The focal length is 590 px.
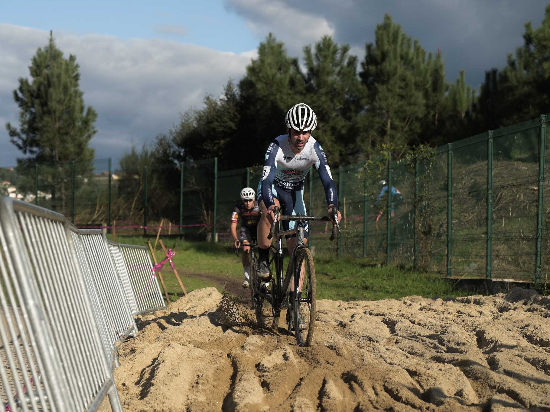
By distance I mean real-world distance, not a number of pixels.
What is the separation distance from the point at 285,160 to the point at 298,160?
0.48 feet

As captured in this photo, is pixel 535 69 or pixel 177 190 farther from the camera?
pixel 177 190

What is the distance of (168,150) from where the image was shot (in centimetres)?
3995

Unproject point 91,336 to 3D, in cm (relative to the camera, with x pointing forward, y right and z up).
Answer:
(415, -128, -91)

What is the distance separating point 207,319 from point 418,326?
248cm

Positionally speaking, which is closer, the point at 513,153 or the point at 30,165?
the point at 513,153

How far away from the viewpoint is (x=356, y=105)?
29.4 m

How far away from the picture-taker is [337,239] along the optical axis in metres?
17.7

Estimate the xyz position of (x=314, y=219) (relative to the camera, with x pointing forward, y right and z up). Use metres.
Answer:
(5.76, 0.39, -0.13)

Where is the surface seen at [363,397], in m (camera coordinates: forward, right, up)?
(3.89, 0.58, -1.27)

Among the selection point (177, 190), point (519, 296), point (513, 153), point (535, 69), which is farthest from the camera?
point (177, 190)

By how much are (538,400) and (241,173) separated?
20.1 metres

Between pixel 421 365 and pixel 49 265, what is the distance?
2.90m

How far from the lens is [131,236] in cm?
2881

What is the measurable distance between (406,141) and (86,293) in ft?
80.4

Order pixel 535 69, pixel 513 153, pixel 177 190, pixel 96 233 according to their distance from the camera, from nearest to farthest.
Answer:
pixel 96 233 < pixel 513 153 < pixel 535 69 < pixel 177 190

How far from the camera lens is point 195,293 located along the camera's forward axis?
1035 cm

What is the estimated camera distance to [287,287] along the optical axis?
19.9ft

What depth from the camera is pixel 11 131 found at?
40177mm

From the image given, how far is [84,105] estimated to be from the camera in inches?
1604

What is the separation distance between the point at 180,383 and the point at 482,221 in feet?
26.7

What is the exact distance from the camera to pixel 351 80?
29610 millimetres
